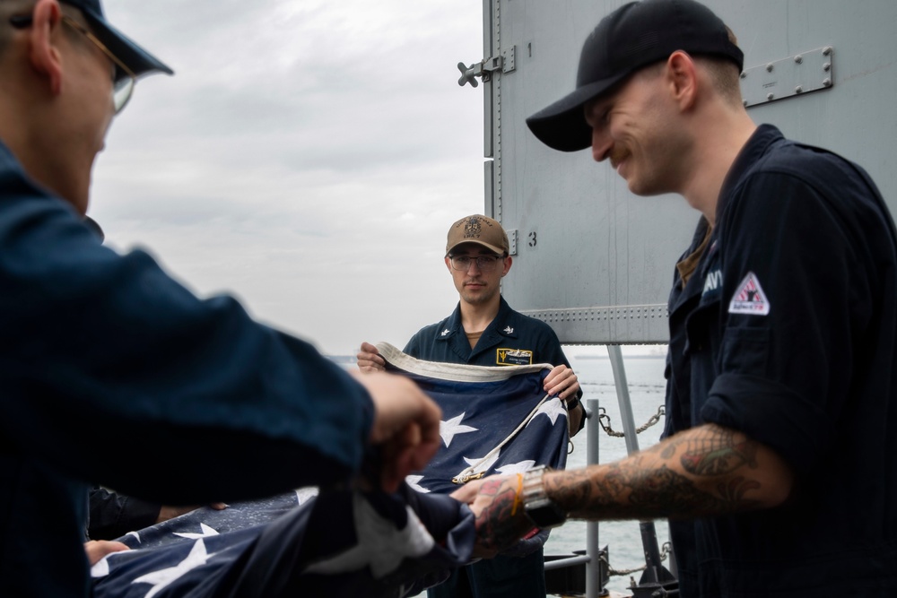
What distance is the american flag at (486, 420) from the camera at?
About 3.21 meters.

